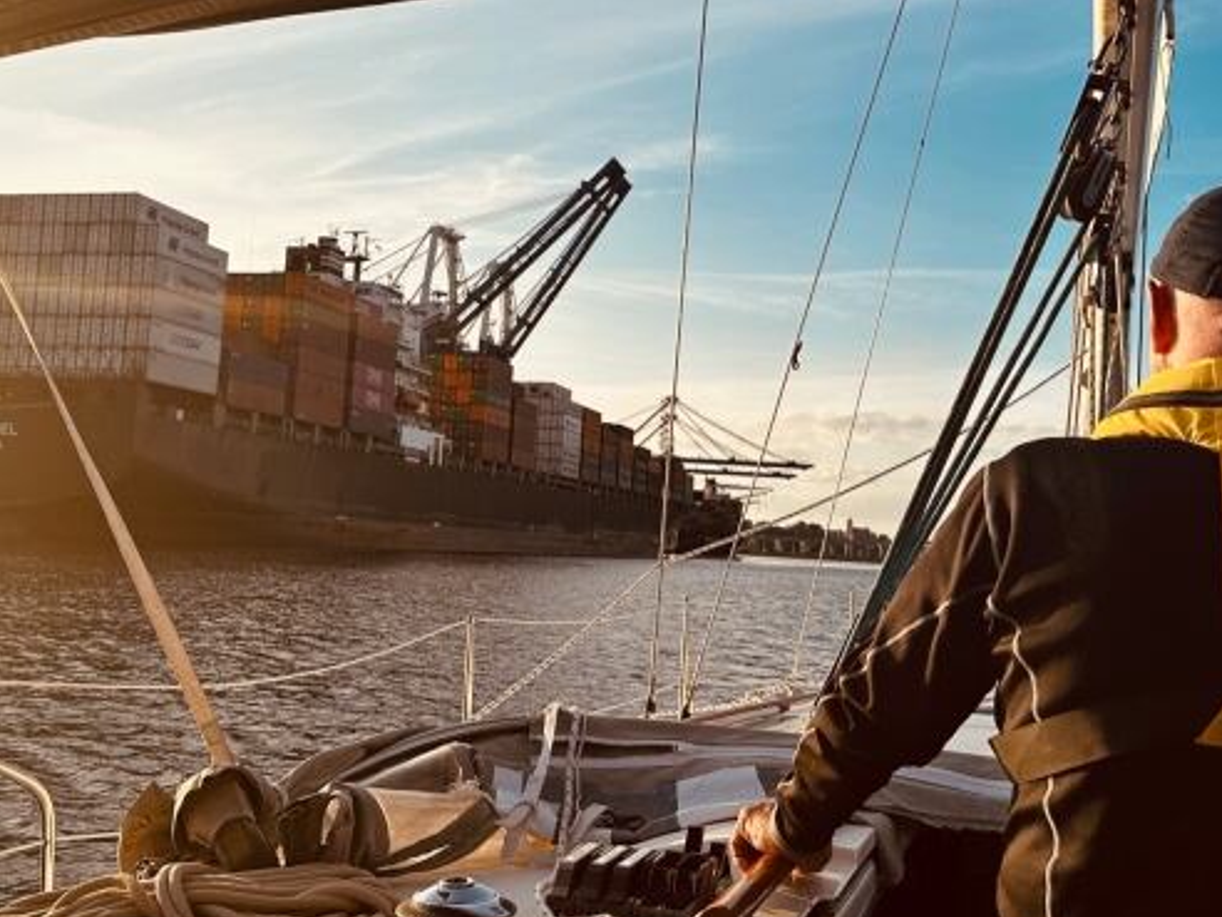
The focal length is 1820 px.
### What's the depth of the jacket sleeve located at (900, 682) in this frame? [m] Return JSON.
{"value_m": 1.76}

